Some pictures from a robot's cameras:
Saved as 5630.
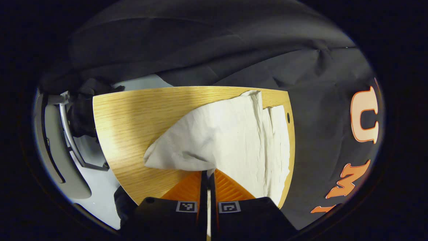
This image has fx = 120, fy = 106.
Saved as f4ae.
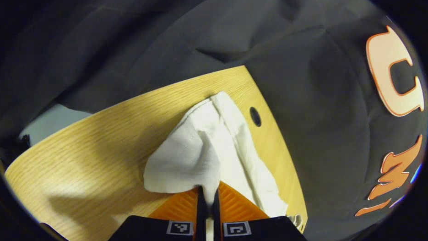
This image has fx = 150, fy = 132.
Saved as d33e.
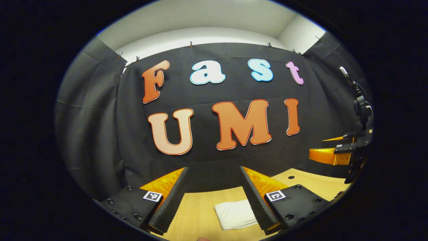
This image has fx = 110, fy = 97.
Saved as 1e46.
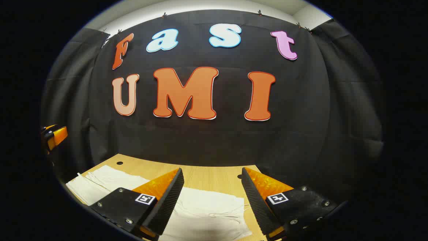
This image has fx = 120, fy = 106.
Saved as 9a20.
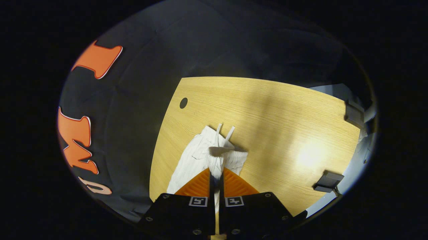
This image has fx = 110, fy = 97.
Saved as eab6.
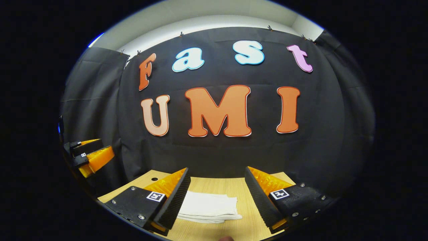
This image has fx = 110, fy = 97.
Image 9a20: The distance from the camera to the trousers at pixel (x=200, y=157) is 322 mm.
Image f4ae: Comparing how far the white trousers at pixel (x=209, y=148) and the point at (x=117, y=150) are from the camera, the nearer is the point at (x=117, y=150).
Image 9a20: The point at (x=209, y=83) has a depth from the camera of 409 mm.
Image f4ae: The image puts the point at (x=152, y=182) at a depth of 112 mm.
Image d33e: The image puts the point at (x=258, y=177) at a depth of 110 mm.
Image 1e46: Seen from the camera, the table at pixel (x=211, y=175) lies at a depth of 607 mm.
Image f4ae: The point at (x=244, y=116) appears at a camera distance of 325 mm.
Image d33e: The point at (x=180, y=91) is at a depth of 393 mm.
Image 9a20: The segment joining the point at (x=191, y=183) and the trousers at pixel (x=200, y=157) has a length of 230 mm.
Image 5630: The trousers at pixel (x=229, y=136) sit 168 mm from the camera.
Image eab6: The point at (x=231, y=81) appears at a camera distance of 550 mm.
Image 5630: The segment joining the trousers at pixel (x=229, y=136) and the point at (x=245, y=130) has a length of 41 mm.
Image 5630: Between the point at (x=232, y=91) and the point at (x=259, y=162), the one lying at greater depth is the point at (x=259, y=162).
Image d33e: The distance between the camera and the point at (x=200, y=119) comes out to 402 mm.
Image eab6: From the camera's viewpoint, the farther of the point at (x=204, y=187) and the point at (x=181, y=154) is the point at (x=181, y=154).
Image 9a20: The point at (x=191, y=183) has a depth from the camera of 98 mm.
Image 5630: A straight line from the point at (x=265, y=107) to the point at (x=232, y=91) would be 134 mm long.
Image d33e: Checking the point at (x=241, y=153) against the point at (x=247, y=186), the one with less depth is the point at (x=247, y=186).
